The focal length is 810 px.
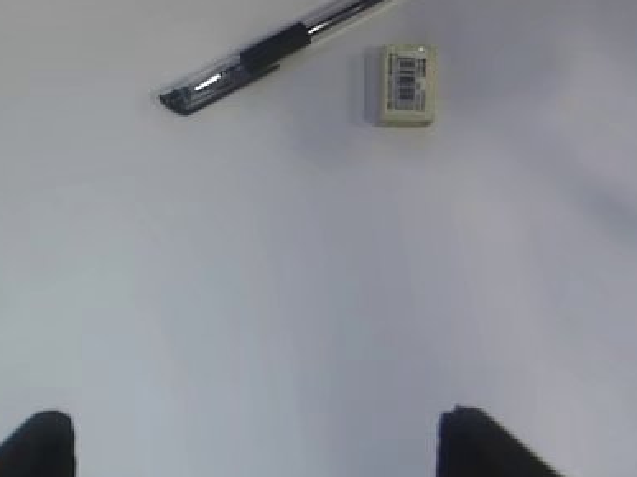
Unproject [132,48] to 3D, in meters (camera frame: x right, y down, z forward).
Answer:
(-0.079, -0.081, 0.340)

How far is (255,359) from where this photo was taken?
0.334 m

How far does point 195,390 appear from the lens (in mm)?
329

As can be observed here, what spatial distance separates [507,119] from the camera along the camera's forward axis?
1.179ft

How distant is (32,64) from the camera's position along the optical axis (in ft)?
1.094

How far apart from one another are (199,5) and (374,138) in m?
0.094

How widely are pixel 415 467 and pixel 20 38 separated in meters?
0.244

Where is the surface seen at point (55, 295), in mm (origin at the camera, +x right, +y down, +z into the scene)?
(-108, 23, 325)

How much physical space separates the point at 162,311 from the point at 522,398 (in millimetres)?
155

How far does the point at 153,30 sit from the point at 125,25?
0.012 meters

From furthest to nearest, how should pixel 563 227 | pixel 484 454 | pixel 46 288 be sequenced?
pixel 563 227, pixel 46 288, pixel 484 454

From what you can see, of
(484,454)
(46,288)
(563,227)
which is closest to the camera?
(484,454)

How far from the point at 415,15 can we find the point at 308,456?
193 millimetres

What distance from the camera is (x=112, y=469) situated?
0.321 metres

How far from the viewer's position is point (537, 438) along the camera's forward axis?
0.347 meters

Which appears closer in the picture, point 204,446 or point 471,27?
point 204,446

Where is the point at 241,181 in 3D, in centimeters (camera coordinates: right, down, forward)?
(-3.3, -2.4, 34.1)

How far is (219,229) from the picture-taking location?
0.337 metres

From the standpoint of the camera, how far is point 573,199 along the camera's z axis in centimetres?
35.9

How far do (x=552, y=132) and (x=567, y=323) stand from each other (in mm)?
82

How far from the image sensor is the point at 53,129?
33.2cm

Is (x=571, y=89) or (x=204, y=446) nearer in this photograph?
(x=204, y=446)
